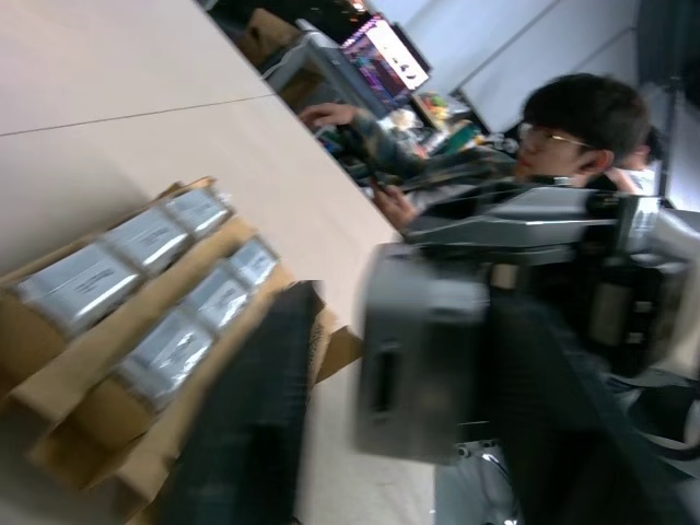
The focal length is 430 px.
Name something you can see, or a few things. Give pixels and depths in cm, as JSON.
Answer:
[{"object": "seated person", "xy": [569, 131], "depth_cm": 86.8}]

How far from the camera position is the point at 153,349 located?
0.167 meters

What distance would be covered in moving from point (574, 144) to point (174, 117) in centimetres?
79.4

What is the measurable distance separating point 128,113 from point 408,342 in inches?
13.63

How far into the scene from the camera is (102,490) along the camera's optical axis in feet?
0.563

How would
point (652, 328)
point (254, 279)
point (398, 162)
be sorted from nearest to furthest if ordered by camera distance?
point (652, 328)
point (254, 279)
point (398, 162)

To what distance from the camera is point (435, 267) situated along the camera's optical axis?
0.346 ft

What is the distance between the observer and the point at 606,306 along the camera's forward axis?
136mm

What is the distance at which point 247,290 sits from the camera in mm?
239

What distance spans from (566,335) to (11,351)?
0.623 feet

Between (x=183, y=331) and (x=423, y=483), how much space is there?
10.04 inches

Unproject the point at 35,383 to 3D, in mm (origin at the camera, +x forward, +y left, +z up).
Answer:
(145, 107, -41)

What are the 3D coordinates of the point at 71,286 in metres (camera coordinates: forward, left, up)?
(0.166, 0.108, -0.009)

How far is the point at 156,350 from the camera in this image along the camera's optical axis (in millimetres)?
168

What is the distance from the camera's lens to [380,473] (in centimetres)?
30.8

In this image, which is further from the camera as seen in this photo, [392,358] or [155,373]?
[155,373]

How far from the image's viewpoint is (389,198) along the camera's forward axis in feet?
3.225

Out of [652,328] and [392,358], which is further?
[652,328]
